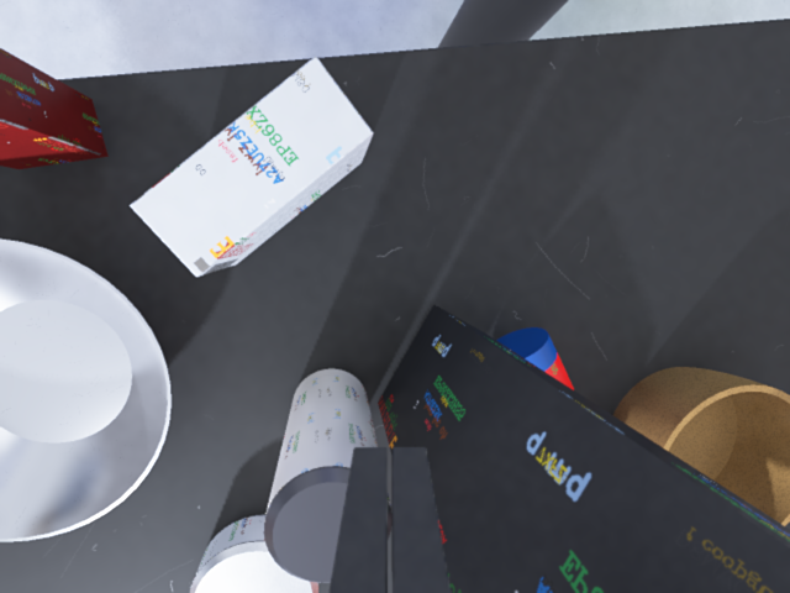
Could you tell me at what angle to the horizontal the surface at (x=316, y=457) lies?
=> About 90°
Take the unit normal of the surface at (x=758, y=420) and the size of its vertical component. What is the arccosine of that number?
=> About 83°
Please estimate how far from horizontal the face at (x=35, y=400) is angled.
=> About 0°
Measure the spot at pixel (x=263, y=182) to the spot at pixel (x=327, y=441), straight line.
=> About 12.4 cm
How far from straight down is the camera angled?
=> About 12°
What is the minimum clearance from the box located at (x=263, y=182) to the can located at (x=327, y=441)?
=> About 9.1 cm
